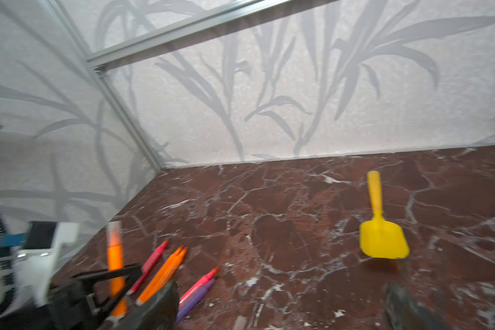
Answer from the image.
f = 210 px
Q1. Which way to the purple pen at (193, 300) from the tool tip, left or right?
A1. Easy: left.

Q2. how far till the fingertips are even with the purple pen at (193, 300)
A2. The purple pen at (193, 300): 17.1 cm.

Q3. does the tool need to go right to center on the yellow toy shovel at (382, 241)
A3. Yep.

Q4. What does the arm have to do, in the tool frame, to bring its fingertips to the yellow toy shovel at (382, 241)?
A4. Shift 18.4 cm to the right, 17.2 cm down and 20.6 cm forward.

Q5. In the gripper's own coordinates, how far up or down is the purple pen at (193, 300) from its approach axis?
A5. The up/down move of the end effector in its own frame that lines it up with the purple pen at (193, 300) is 26.5 cm down.

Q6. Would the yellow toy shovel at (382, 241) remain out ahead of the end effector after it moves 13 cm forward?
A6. Yep.

